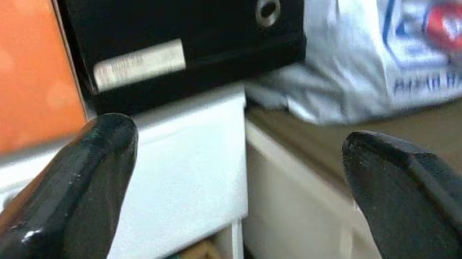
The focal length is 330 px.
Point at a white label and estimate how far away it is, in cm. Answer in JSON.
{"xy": [163, 59], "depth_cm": 26.7}
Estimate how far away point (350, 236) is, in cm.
25.8
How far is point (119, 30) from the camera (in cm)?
24.1
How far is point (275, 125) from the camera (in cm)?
36.4
